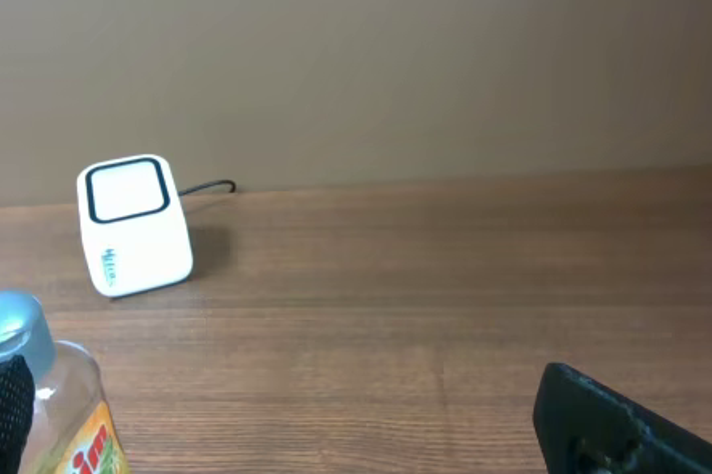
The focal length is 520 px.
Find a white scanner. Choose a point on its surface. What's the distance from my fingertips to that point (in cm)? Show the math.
Where the fingertips would meet: at (282, 388), depth ≈ 9.5 cm
White scanner: at (137, 248), depth ≈ 44.9 cm
Forward = object depth - fingertip depth = 44.9 - 9.5 = 35.4 cm
Right of the fingertips ≈ -12.6 cm
Down from the fingertips ≈ 1.0 cm
Straight-line distance = sqrt(forward^2 + right^2 + down^2) = sqrt(35.4^2 + (-12.6)^2 + 1.0^2) = 37.6 cm
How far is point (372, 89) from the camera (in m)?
0.570
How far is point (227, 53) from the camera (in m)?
0.566
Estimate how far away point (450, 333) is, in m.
0.380
